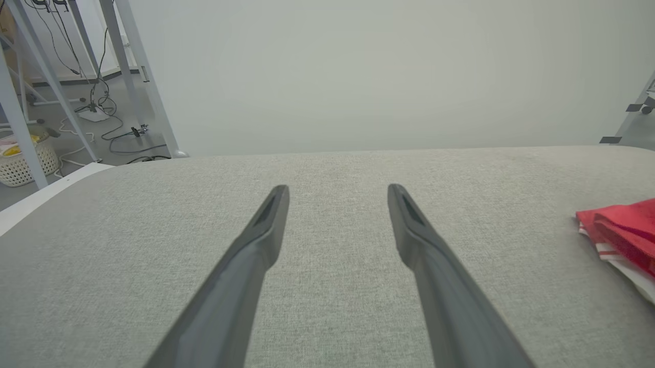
d_depth(pixel (x=174, y=255), pixel (x=404, y=299)) (cm) ... 4
pixel (x=422, y=177) vs pixel (x=496, y=43) farther ... pixel (x=496, y=43)
pixel (x=401, y=309) compared to pixel (x=438, y=273), nearer ... pixel (x=438, y=273)
depth reading for pixel (x=256, y=42) (cm) ... 51
distance from pixel (x=256, y=42) to pixel (x=438, y=273) (cm) ... 57
